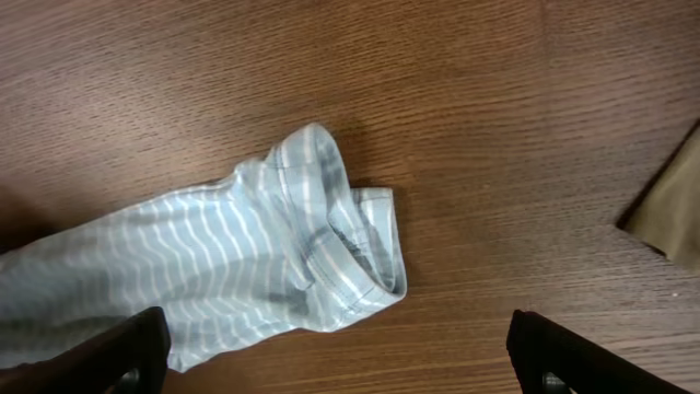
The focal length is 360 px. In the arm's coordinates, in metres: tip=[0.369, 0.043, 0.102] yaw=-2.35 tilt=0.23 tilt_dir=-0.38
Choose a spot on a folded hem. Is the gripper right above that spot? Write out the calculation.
Folded hem: pixel (327, 229)
Where the gripper would land: (364, 220)
Gap right in the picture ≈ -0.020 m
Gap up in the picture ≈ -0.006 m
Picture right, in the arm's axes = (cos(yaw), sin(yaw)) = (cos(-2.35), sin(-2.35)) = (-0.703, -0.711)
Picture up, in the arm's axes = (-sin(yaw), cos(yaw)) = (0.711, -0.703)
Move = gap right × picture right + gap up × picture up = -0.020 × (-0.703, -0.711) + (-0.006) × (0.711, -0.703) = (0.010, 0.018) m
Target = tip + move = (0.369, 0.043) + (0.010, 0.018) = (0.379, 0.061) m
Length of the move = √(0.010² + 0.018²) = 0.021 m
Lined up (within 0.02 m)? 0.021 ≥ 0.02, so no
